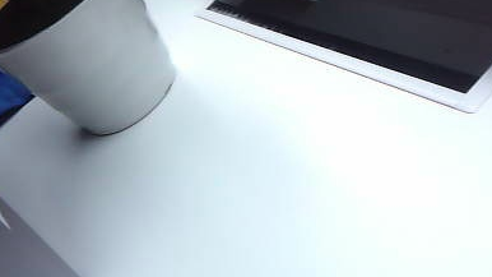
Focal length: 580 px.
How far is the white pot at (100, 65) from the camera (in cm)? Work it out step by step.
Physical size ≈ 12.9 cm
Edges: (32, 91), (146, 11)
Size in the image = √((146 - 32)² + (91 - 11)²) = 139 px
Distance = focal length · physical size / size in the image = 580 · 12.9 / 139 = 53.8 cm
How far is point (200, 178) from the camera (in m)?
0.477
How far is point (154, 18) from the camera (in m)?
0.756
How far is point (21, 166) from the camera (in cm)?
63.2
